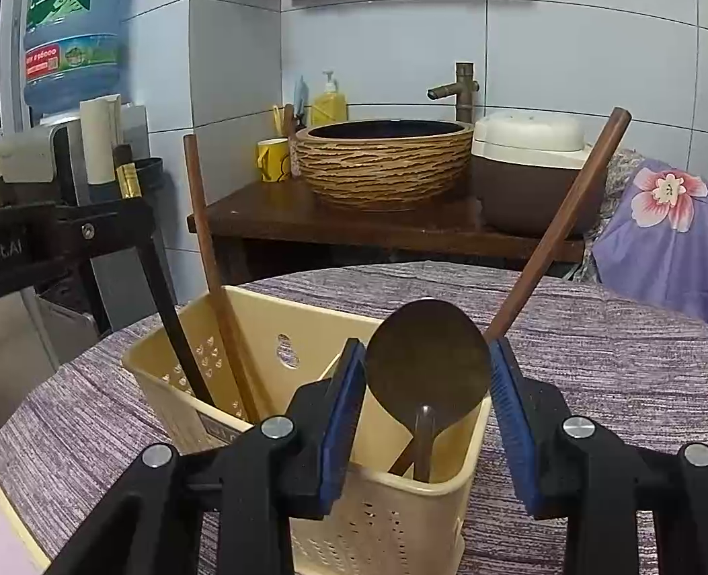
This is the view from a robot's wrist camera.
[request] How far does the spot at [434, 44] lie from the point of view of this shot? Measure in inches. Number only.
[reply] 36.5
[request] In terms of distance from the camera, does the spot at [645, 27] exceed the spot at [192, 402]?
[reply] yep
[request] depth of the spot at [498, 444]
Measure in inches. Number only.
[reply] 11.0
